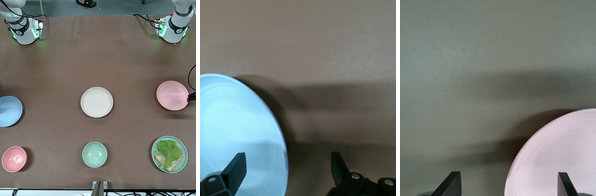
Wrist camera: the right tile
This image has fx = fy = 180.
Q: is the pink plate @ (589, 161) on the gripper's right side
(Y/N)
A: Y
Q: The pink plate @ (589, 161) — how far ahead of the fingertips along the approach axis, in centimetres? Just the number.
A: 8.0
